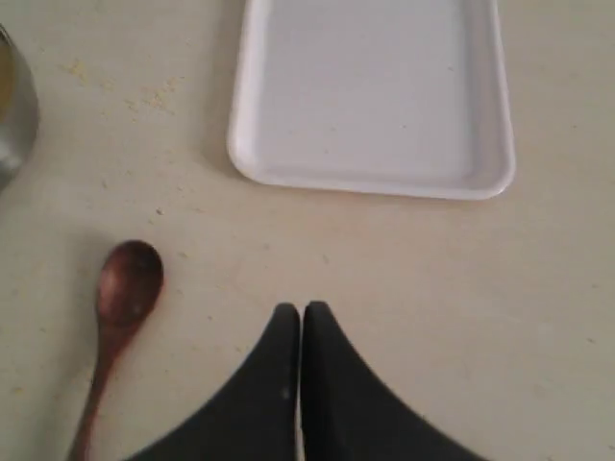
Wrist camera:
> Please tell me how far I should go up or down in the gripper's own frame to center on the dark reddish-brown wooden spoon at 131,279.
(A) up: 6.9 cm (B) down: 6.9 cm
B
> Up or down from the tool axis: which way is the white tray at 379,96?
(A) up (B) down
A
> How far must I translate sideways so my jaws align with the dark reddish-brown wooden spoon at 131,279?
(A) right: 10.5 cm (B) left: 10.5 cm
B
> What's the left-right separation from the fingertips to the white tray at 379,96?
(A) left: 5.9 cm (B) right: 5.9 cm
B
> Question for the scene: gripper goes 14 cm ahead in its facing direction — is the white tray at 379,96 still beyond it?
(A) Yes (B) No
A
